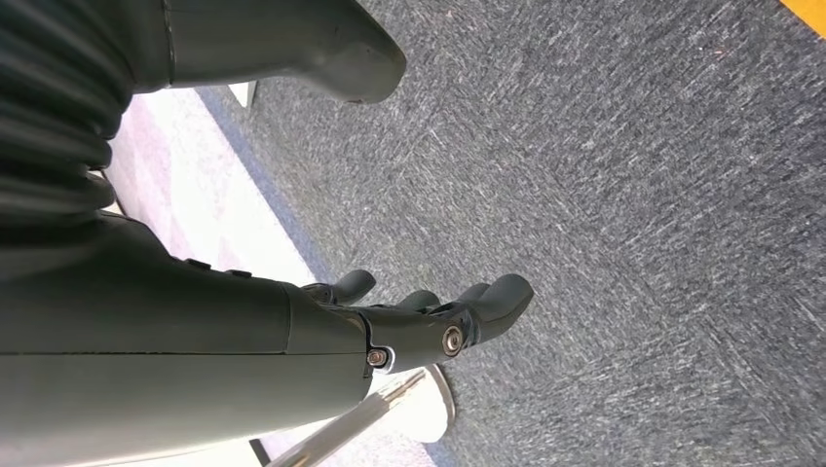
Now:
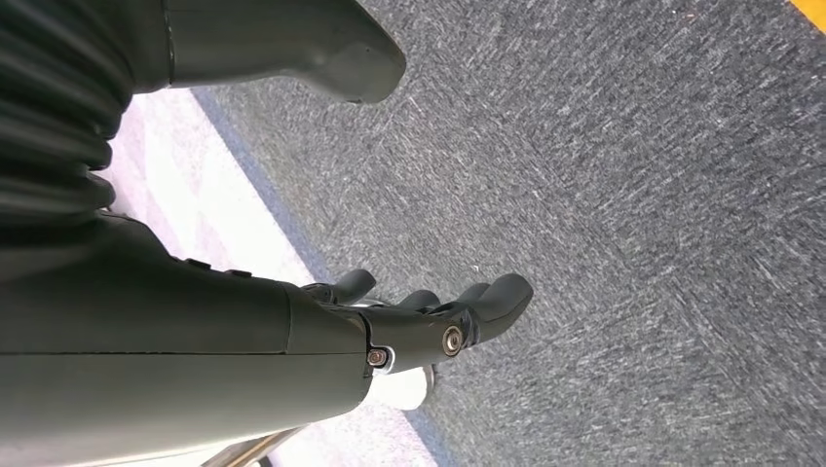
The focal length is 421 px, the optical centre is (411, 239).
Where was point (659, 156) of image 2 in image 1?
[689, 191]
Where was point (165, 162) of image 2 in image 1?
[189, 189]
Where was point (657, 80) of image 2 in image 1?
[685, 115]
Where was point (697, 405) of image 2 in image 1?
[737, 451]
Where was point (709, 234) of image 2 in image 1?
[744, 272]
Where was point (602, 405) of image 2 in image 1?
[633, 446]
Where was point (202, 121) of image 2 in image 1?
[226, 150]
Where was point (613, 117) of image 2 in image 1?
[639, 152]
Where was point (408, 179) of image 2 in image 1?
[429, 210]
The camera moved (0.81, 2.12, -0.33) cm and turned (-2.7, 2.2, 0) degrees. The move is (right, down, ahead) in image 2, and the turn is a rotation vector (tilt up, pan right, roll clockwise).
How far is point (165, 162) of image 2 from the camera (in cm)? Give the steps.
In image 1: (189, 189)
Lens distortion: small
Without the rotation = (189, 189) rotated by (2.7, -2.2, 0) degrees = (166, 167)
Shift in y = 167 − 162 = 5 px, too small to triangulate
Depth by eye ≈ 162.1 cm
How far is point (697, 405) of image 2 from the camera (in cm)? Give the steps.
In image 1: (737, 451)
Lens distortion: small
Without the rotation = (737, 451) rotated by (2.7, -2.2, 0) degrees = (705, 421)
Shift in y = 421 − 405 = 16 px
Pixels from centre = 421 − 239 = 182 px
Depth = (focal length × move down − pixels from centre × move ahead) / shift = (421 × 2.12 − 182 × (-0.33)) / 16 = (892.52 − (-60.06)) / 16 = 952.58 / 16 = 59.5 cm
